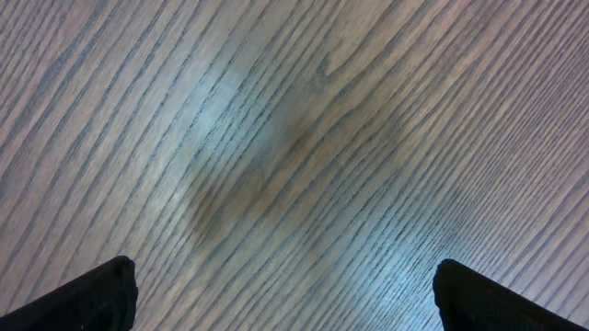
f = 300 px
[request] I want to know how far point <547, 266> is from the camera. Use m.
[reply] 0.184
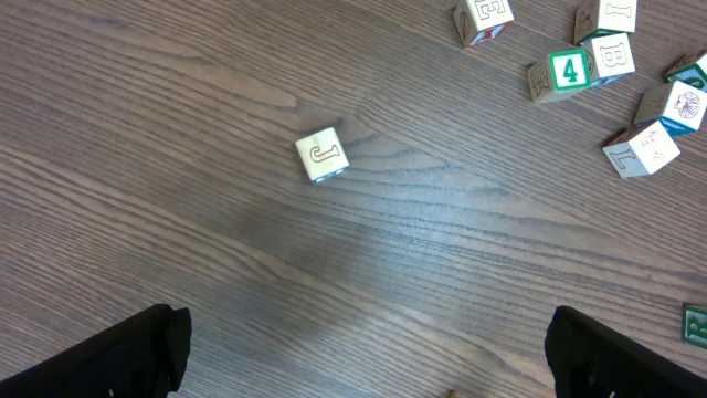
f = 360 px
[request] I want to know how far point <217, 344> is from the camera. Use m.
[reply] 0.275
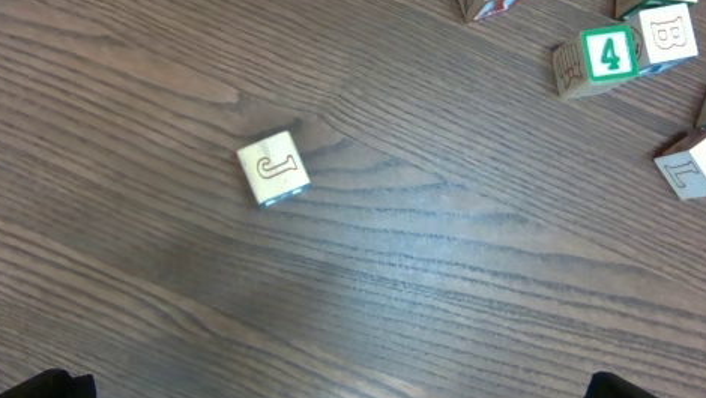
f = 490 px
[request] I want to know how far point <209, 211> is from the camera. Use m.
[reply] 0.277
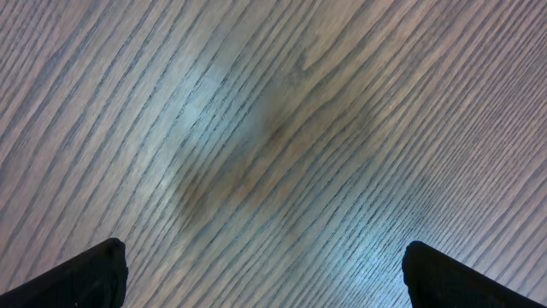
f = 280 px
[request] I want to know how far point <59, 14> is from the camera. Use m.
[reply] 0.155
